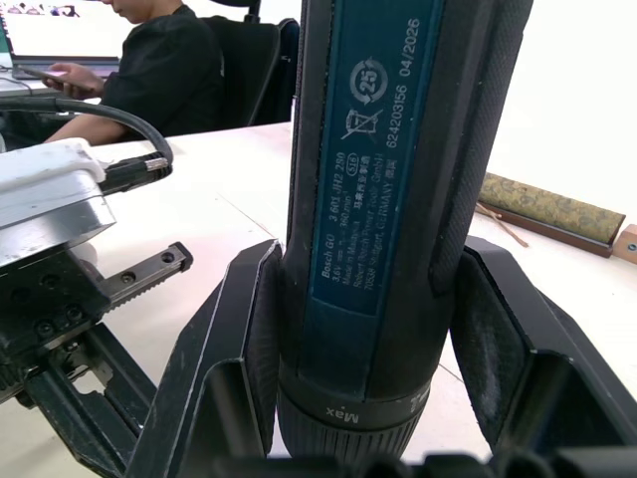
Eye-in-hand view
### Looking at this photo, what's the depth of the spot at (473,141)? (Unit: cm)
Its depth is about 6.2 cm.

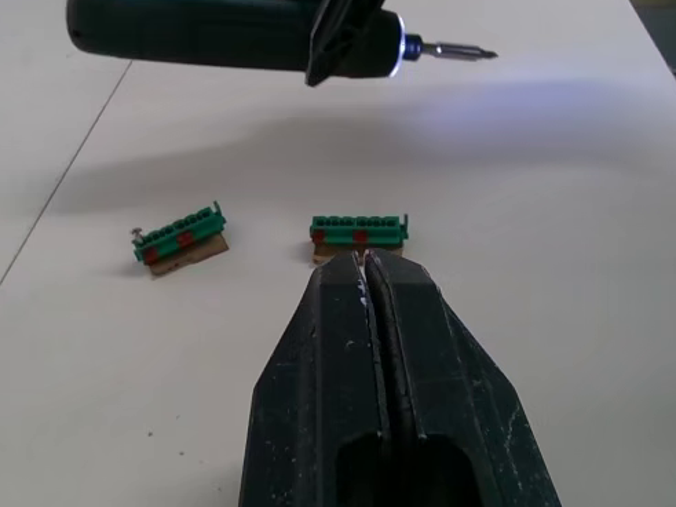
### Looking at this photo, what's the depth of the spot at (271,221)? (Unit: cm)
Its depth is about 26.7 cm.

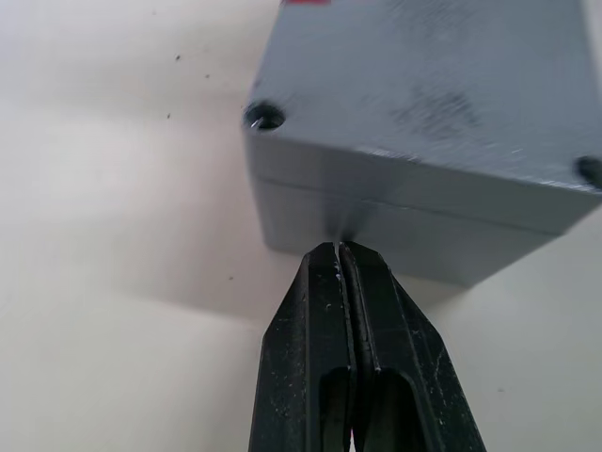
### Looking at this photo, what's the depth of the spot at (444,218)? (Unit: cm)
Its depth is about 8.2 cm.

